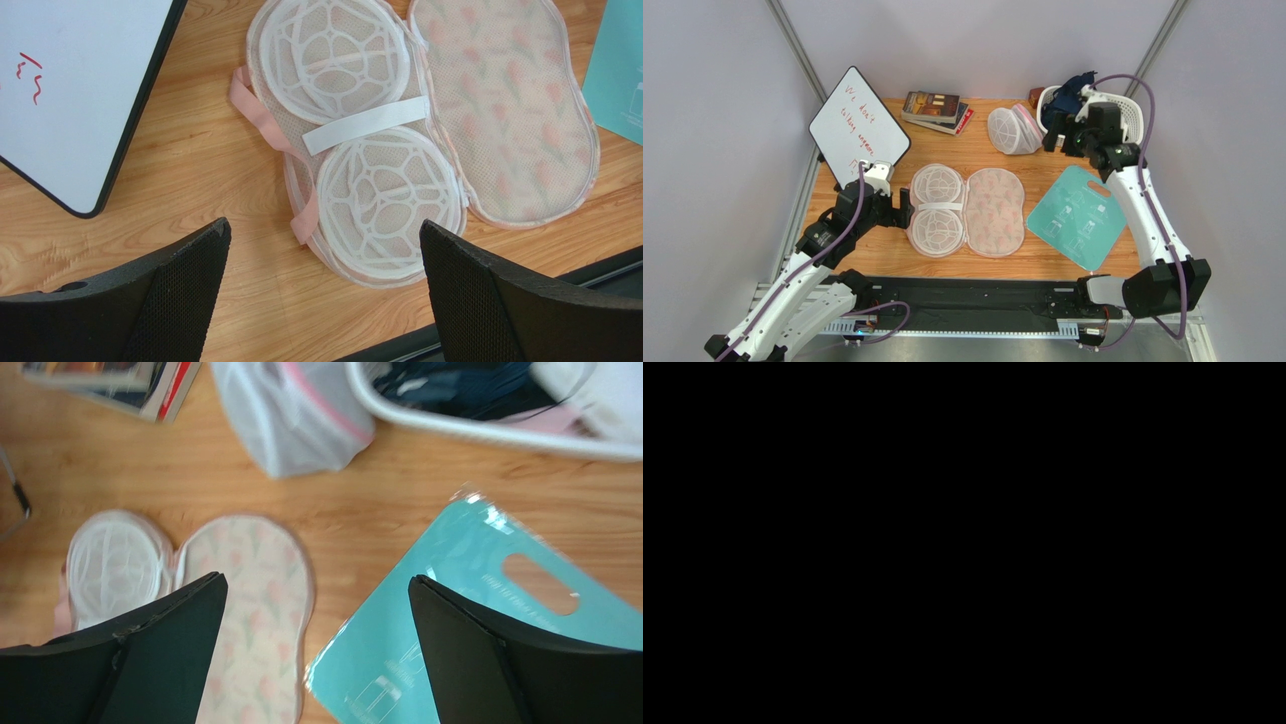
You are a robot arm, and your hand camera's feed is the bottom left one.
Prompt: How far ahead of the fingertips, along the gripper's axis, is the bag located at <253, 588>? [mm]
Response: 140 mm

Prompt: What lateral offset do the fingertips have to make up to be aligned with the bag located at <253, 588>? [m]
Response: left 0.083 m

